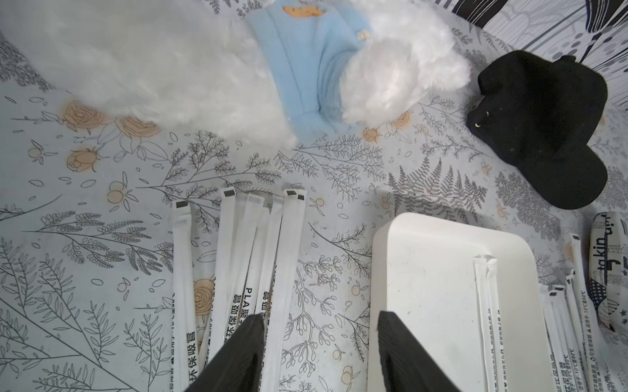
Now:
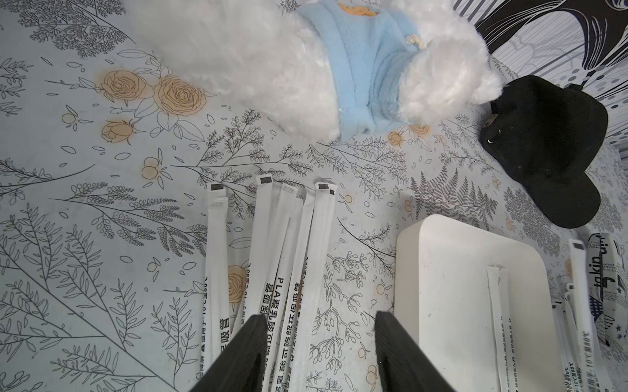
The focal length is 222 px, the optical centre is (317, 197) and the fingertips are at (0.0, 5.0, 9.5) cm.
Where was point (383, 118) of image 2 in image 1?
[337, 122]
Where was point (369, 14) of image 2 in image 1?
[316, 13]
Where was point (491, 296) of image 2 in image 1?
[478, 288]
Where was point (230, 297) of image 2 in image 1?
[197, 311]
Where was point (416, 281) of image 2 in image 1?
[385, 282]
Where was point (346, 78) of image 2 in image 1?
[290, 87]
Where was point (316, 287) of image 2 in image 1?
[286, 294]
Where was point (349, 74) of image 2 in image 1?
[293, 82]
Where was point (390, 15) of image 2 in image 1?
[337, 13]
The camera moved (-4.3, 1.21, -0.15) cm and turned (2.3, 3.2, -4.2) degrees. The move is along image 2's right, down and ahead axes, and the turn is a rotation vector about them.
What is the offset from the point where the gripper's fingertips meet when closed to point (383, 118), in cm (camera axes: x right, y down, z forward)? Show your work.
Same point in image 1: (337, 122)
Lens distortion: small
With the camera's turn undone = (337, 122) rotated by (-2.3, -3.2, 4.2) degrees = (329, 133)
Disparity in x = 329 − 383 = -54 px
Pixels from centre = 329 − 317 = 12 px
Depth = (focal length × move right − pixels from centre × move ahead) ÷ disparity = (222 × (-4.3) − 12 × (-0.15)) ÷ (-54) = (-954.6 − (-1.8)) ÷ (-54) = -952.8 ÷ (-54) = 17.6 cm
Right of the camera ≈ 5.2 cm
Down from the camera ≈ -5.9 cm
Offset = (right, down, depth) − fingertips = (5.2, -5.9, 17.6) − (0.0, 5.0, 9.5) = (5.2, -10.9, 8.1) cm
Is that point where the fingertips would close? no
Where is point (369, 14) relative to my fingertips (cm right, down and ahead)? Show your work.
Same point in image 1: (316, 13)
Lens distortion: small
With the camera's turn undone = (316, 13) rotated by (-2.3, -3.2, 4.2) degrees = (317, 27)
Disparity in x = 317 − 369 = -52 px
Pixels from centre = 317 − 317 = 0 px
Depth = (focal length × move right − pixels from centre × move ahead) ÷ disparity = (222 × (-4.3) − 0 × (-0.15)) ÷ (-52) = (-954.6 − 0) ÷ (-52) = -954.6 ÷ (-52) = 18.4 cm
Right of the camera ≈ 4.3 cm
Down from the camera ≈ -14.3 cm
Offset = (right, down, depth) − fingertips = (4.3, -14.3, 18.4) − (0.0, 5.0, 9.5) = (4.3, -19.3, 8.9) cm
Is that point where the fingertips would close? no
